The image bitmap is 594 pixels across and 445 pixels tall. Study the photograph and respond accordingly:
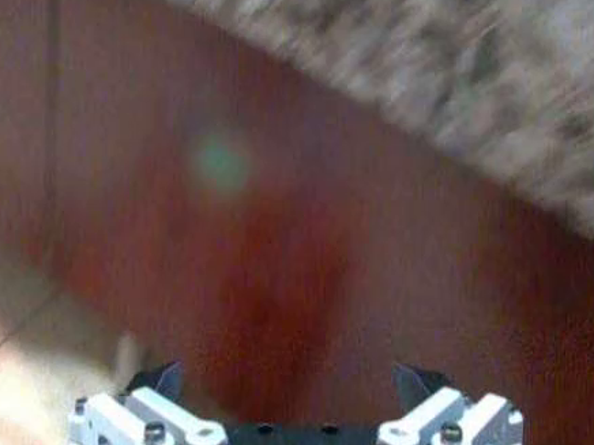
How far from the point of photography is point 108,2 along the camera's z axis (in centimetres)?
45.8

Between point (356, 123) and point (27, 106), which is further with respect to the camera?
point (27, 106)

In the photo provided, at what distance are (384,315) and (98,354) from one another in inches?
23.64

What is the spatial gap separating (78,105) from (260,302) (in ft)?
0.925

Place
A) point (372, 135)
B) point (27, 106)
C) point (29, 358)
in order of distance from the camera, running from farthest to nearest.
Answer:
1. point (29, 358)
2. point (27, 106)
3. point (372, 135)

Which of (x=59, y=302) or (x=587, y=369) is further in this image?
(x=59, y=302)

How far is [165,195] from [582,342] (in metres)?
0.442

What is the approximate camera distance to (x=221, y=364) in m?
0.580

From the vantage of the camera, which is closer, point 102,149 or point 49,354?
point 102,149

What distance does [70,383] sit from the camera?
2.534 feet

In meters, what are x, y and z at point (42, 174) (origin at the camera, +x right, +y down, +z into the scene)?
(-0.342, -0.048, 0.575)

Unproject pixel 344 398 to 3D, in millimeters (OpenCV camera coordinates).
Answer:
(55, 157, 535)

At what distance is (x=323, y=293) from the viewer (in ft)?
1.634

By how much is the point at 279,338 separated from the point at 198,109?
22.2 centimetres

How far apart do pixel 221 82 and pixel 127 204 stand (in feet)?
0.620

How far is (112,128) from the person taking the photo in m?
0.514

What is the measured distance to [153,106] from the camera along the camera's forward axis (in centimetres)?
48.6

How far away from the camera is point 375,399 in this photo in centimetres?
52.2

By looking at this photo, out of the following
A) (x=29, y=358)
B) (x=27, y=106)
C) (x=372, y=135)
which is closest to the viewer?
(x=372, y=135)

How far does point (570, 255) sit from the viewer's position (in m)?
0.404

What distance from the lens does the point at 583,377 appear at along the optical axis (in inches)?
17.16

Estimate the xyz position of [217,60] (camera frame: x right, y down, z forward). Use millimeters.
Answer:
(-81, -122, 443)

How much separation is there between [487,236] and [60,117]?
49.1 centimetres
